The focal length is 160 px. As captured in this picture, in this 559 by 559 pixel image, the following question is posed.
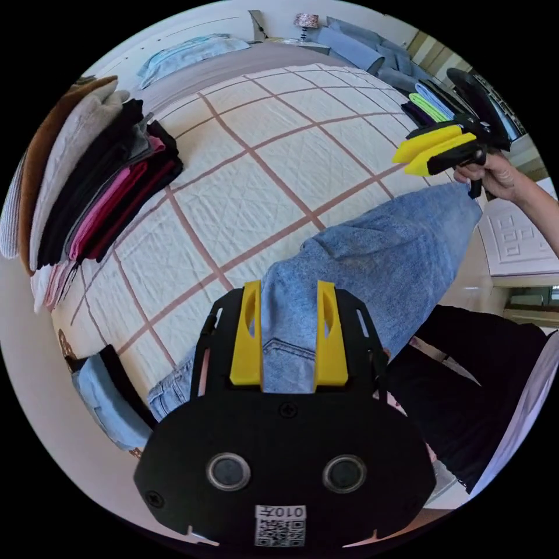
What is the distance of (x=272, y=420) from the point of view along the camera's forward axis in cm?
4.4

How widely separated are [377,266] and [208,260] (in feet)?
1.085

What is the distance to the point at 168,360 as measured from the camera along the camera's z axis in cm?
30.1

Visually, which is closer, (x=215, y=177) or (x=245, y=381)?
(x=245, y=381)

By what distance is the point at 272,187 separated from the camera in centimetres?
31.4

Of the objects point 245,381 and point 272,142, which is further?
point 272,142

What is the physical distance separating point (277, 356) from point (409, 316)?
30.5cm

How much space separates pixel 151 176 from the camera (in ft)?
0.842

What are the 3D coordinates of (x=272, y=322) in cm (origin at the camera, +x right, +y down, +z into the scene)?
(-1.5, 6.9, 28.4)

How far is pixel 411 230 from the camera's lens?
11.08 inches

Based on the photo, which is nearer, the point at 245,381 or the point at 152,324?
the point at 245,381

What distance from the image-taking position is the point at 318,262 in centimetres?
24.6

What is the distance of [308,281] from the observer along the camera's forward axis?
25.7 centimetres

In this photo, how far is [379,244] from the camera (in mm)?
264

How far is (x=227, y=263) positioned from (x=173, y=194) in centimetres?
22.8

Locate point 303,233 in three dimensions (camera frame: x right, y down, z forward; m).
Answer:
(0.044, -0.100, 0.312)

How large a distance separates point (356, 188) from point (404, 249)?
177mm

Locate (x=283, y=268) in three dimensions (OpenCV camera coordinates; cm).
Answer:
(0.3, -2.5, 26.4)

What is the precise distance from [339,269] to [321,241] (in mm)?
54

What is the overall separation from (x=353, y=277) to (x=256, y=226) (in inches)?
8.13

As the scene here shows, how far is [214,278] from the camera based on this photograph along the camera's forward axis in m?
0.307
